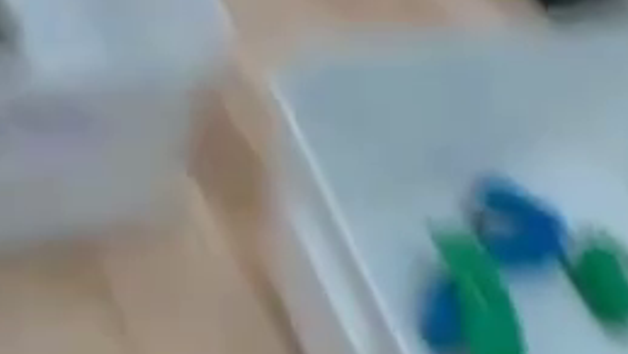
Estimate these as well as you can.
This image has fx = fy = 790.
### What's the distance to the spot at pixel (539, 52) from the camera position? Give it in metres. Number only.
0.289

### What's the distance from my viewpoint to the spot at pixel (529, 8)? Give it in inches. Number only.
17.2

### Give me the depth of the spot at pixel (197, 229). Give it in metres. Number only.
0.298

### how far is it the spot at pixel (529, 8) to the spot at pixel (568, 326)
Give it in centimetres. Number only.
20.8

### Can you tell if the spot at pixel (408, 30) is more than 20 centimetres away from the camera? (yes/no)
Yes

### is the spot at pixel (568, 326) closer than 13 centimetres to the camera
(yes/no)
No

